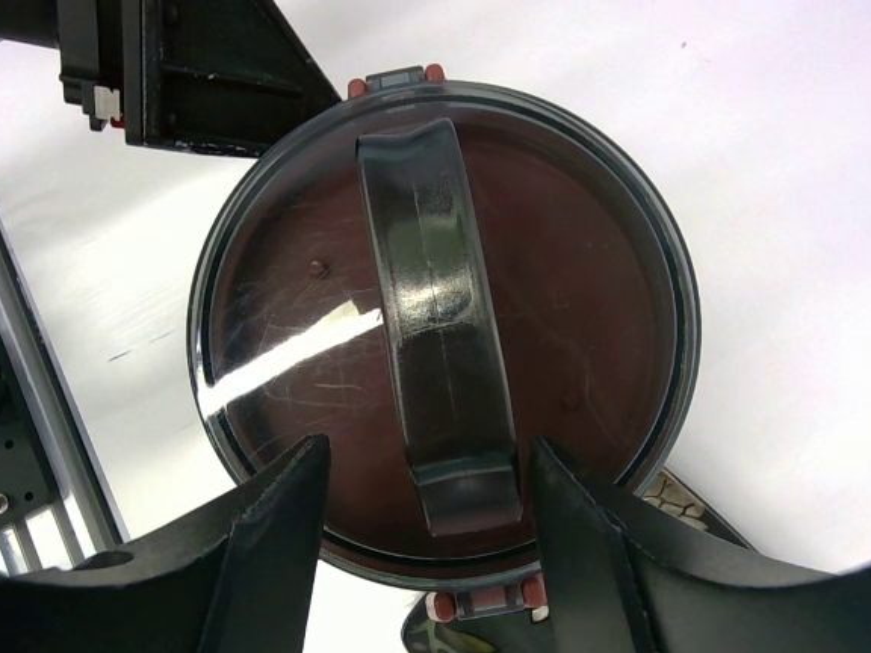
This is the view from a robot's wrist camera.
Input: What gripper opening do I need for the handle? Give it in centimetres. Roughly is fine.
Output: 2 centimetres
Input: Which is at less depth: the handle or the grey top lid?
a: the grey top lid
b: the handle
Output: b
